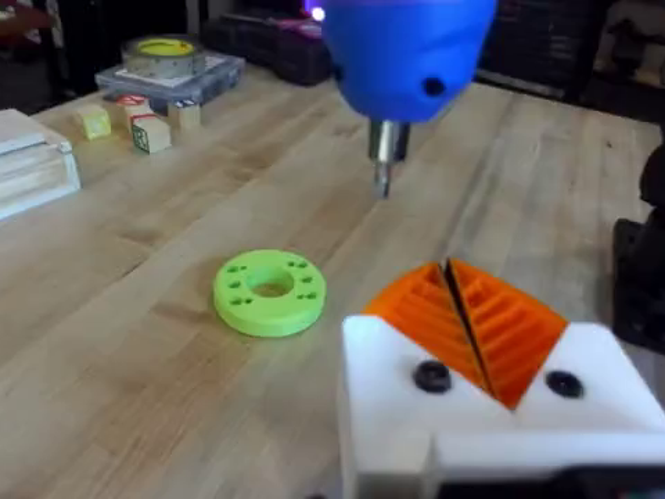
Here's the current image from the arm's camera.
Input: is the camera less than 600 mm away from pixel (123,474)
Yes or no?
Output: yes
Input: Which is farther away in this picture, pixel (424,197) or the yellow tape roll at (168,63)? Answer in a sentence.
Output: Between pixel (424,197) and the yellow tape roll at (168,63), the more distant from the lens is the yellow tape roll at (168,63).
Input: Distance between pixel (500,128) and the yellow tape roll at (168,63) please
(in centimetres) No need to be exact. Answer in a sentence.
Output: In the real scene, pixel (500,128) and the yellow tape roll at (168,63) are separated by 49 cm, point to point.
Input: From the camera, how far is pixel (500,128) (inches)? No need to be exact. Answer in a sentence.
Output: The estimated depth of pixel (500,128) from the camera is 30 in.
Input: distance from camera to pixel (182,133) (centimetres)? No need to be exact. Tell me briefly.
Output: The z-distance from the camera to pixel (182,133) is 64 cm.
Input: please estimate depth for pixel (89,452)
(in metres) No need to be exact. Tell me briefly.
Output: The distance from the camera to pixel (89,452) is 0.29 m.
